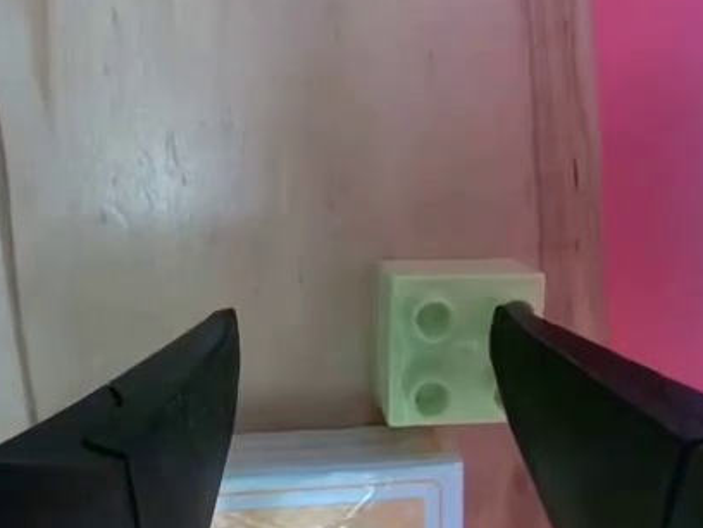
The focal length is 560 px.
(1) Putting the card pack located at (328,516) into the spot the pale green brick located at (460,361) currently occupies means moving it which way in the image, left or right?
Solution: right
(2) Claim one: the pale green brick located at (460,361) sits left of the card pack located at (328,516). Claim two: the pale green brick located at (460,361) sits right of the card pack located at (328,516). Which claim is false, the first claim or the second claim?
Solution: the first claim
